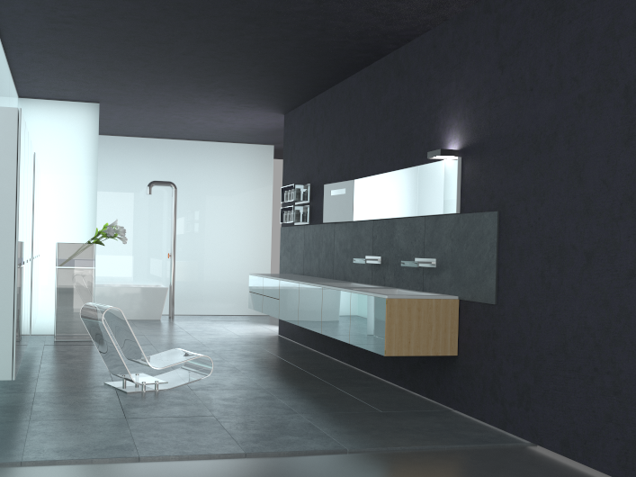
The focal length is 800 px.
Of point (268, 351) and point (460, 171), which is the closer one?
point (460, 171)

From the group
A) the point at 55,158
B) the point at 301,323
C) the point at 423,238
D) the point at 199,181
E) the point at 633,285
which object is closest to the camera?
the point at 633,285

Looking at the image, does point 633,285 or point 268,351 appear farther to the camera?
point 268,351

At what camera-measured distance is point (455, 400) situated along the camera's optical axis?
7604mm

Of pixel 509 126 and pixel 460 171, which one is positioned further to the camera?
pixel 460 171

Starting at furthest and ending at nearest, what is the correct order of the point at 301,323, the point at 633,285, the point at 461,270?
the point at 301,323
the point at 461,270
the point at 633,285

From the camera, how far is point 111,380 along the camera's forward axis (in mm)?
8556

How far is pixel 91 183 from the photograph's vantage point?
12.7 m

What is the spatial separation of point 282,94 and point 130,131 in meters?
5.31

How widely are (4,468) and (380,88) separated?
247 inches

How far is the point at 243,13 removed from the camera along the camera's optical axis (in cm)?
784

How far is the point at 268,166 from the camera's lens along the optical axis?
17629 mm

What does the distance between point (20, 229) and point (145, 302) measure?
30.1 feet

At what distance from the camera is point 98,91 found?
1188cm

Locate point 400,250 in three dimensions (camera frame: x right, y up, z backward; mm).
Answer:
(907, -136, -8875)

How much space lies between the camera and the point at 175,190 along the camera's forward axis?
1623 cm

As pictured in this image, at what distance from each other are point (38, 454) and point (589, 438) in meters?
3.87

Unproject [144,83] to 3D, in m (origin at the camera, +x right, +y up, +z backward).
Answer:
(-2.47, 2.21, -11.25)

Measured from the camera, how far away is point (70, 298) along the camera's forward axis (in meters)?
11.9

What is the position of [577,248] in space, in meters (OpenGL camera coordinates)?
(1.88, -0.08, -5.94)

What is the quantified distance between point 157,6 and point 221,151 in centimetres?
967

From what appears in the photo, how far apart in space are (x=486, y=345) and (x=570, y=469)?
1.57 meters

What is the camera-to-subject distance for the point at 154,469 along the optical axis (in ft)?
17.3
